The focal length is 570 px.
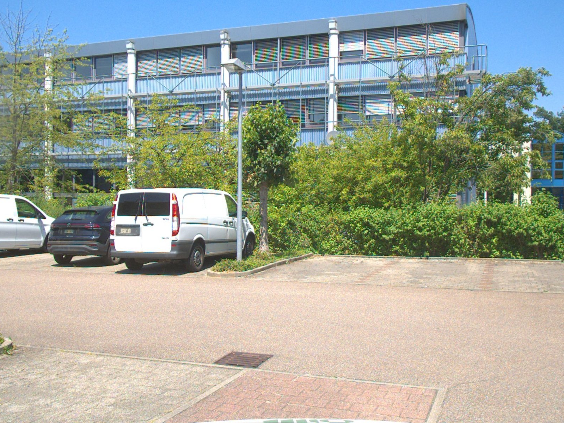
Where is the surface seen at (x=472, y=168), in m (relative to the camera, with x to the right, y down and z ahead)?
(6.11, -1.32, 18.31)

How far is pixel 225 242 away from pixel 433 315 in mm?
7561

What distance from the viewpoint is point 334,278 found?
11.8m

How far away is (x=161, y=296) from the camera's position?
10.0 m

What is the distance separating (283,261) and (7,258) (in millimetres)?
8870

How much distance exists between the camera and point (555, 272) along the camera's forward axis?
12.2m

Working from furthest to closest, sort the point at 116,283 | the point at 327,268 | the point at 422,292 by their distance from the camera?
the point at 327,268 > the point at 116,283 > the point at 422,292

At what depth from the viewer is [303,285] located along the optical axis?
35.8ft

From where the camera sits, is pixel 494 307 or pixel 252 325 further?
pixel 494 307

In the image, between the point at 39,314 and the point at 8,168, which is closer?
the point at 39,314

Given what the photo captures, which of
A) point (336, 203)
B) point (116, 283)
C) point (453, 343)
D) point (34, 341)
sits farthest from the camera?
point (336, 203)

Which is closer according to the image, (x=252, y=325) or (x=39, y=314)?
(x=252, y=325)

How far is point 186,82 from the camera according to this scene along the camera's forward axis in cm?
3164

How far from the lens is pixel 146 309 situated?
8820 millimetres

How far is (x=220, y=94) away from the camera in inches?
1216

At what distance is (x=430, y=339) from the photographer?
6887mm

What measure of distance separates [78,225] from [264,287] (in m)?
6.20

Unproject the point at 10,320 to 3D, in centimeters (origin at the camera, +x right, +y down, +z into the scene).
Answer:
(-398, 152, 833)

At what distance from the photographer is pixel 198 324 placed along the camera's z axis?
7715 millimetres

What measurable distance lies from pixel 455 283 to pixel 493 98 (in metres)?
8.96

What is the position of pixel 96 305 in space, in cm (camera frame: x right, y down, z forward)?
(-302, 146, 924)

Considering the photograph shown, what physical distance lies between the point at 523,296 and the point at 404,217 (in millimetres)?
6834

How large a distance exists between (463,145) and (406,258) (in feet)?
11.9
